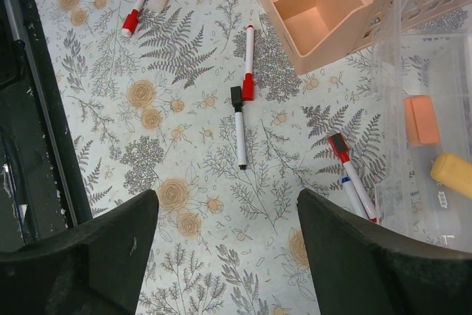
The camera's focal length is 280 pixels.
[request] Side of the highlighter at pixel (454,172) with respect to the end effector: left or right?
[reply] right
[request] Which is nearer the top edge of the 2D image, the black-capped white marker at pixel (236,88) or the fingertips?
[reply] the black-capped white marker at pixel (236,88)
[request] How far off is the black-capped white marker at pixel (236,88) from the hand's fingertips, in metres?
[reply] 0.230 m
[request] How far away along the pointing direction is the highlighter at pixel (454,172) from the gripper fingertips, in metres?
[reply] 0.045 m
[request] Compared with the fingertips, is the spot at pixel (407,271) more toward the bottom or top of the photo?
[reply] bottom
